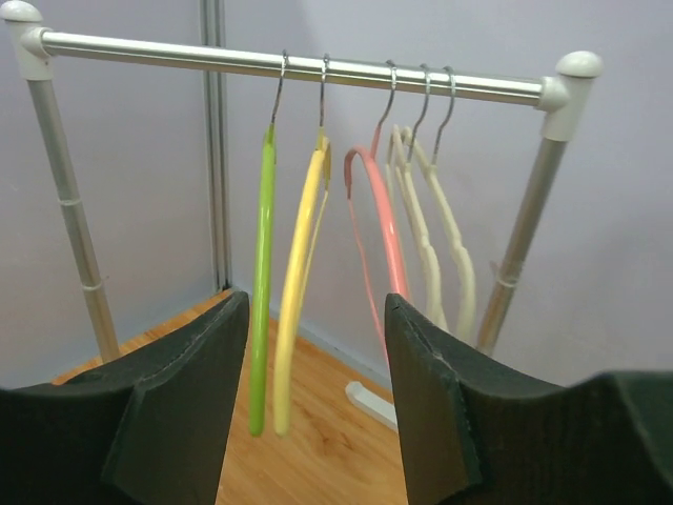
Prompt: Need the left-right offset of the shiny chrome hook at column 452, row 78 wrt the fingertips. In centimeters, please.
Response: right: 10.1cm

Prompt: Guess how far the shiny chrome hook at column 452, row 78 is from the lens. In centimeters, please.
Response: 32.3cm

